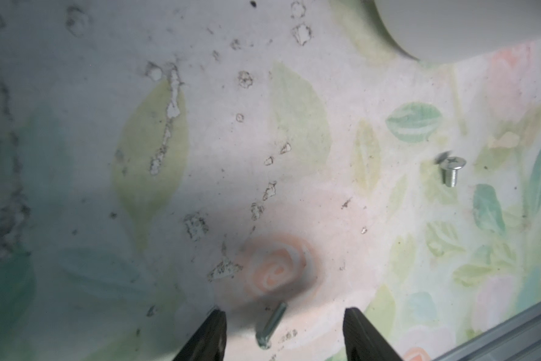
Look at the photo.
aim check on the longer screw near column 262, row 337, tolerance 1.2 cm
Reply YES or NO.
NO
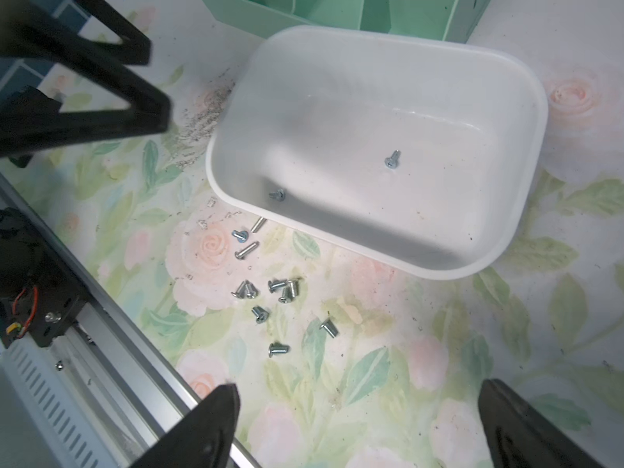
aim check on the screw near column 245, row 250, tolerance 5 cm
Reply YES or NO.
NO
